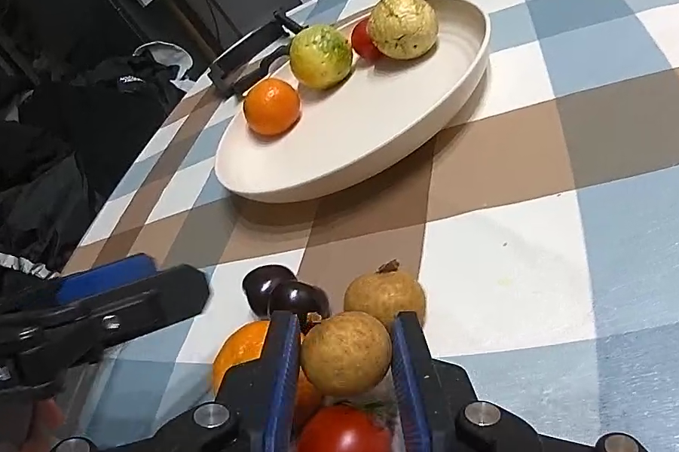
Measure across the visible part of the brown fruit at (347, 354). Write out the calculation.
Real span ≈ 2.1 cm
Edge pixels: (332, 316), (363, 393)
Span in the image = √((363 − 332)² + (393 − 316)²) = 83 px
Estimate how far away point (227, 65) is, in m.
0.542
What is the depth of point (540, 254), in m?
0.153
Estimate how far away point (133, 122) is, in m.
0.851
